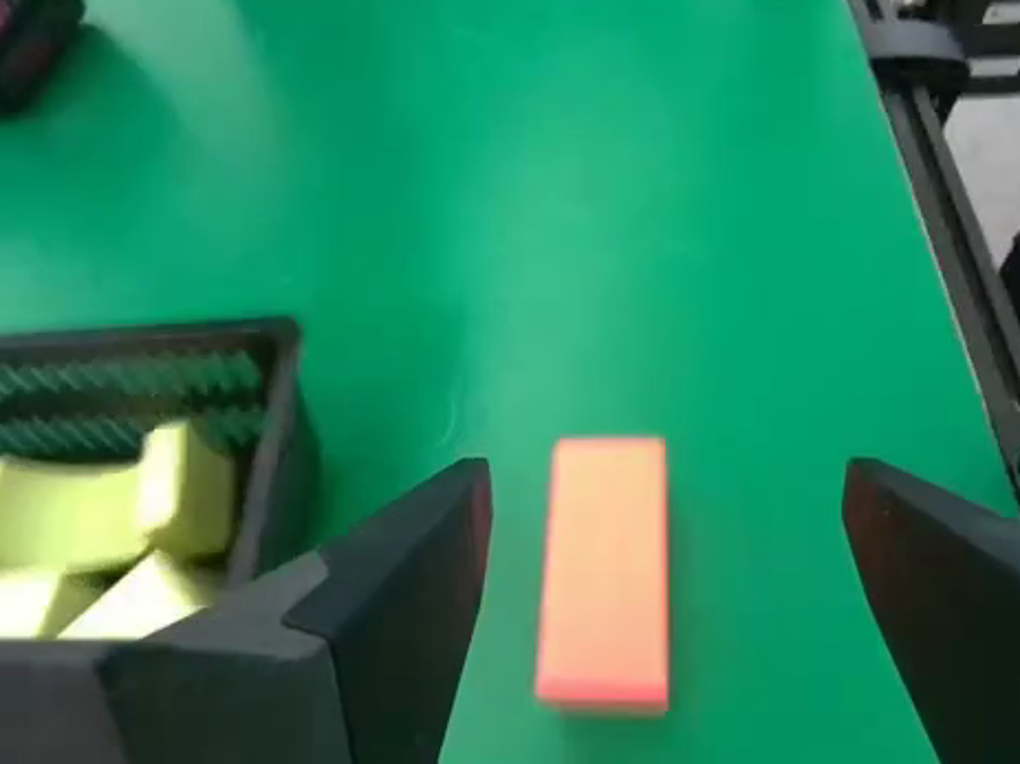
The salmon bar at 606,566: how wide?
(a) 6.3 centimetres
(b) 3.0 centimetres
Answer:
b
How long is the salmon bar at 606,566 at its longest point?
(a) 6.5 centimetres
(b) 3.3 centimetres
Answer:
a
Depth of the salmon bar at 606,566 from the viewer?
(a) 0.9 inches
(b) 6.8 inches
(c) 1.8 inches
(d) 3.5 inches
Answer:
b
